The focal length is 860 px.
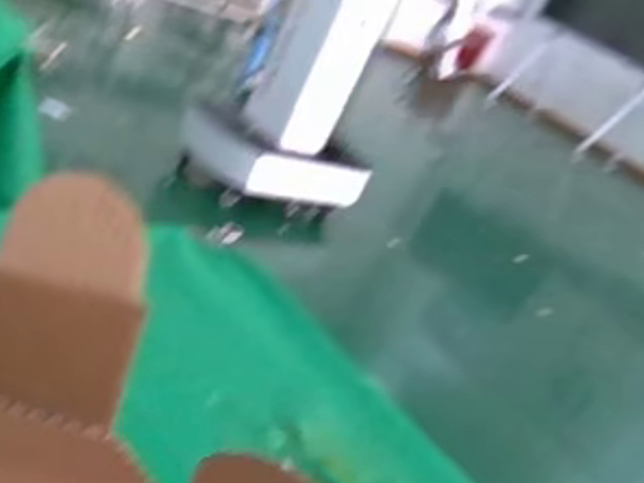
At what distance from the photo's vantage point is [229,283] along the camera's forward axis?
0.832 m

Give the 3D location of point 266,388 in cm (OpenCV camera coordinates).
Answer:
(-4.5, 12.0, 68.7)

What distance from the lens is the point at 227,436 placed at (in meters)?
0.605

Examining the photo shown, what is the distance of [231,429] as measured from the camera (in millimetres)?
614

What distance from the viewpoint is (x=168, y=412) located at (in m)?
0.594

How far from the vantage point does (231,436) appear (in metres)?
0.609

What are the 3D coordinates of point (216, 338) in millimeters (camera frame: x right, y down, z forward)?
(-91, 83, 723)

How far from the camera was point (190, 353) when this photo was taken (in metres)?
0.679

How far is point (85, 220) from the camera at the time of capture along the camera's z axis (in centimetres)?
25.2

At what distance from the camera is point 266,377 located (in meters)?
0.705

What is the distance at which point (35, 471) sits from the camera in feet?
0.698
